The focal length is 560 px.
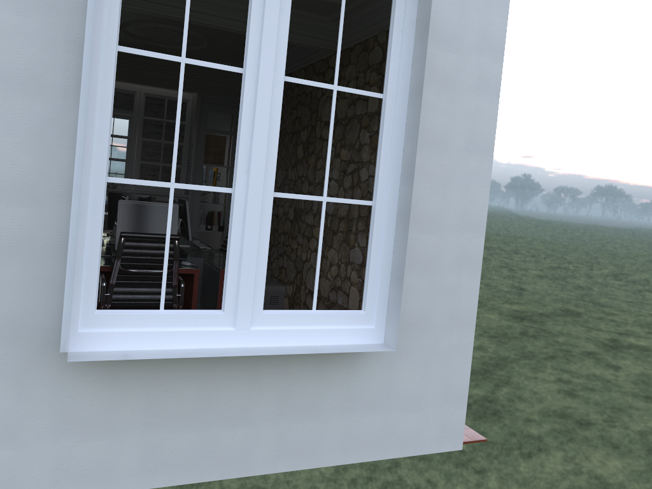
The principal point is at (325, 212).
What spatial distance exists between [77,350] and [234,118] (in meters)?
6.21

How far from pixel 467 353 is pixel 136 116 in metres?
6.23

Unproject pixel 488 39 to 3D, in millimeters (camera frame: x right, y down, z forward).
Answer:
(928, -995, 3227)

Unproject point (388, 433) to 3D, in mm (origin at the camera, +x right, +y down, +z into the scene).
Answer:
(350, 1233, 3147)

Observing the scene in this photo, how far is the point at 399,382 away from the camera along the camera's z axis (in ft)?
10.3

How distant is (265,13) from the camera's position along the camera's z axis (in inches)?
100

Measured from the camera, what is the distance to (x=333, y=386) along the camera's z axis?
298 centimetres

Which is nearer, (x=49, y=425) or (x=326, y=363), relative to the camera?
(x=49, y=425)

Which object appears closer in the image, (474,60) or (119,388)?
(119,388)

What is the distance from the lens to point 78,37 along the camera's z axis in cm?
237

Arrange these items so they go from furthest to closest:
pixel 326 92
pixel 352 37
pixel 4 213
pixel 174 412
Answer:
pixel 326 92 → pixel 352 37 → pixel 174 412 → pixel 4 213

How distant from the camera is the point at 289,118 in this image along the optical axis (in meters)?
6.48

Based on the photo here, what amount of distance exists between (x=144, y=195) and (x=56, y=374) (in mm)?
3926

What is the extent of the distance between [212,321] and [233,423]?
0.58m

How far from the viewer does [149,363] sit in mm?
2585

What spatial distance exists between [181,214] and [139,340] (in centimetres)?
361

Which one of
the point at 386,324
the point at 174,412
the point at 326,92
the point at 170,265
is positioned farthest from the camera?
the point at 326,92

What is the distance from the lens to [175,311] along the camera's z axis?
2.51 meters

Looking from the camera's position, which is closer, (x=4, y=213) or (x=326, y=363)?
(x=4, y=213)

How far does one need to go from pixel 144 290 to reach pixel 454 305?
2.29m

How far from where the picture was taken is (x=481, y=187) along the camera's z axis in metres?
3.28

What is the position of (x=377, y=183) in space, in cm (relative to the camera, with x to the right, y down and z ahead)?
(26, -15, 287)

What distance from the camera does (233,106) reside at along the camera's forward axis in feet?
26.9
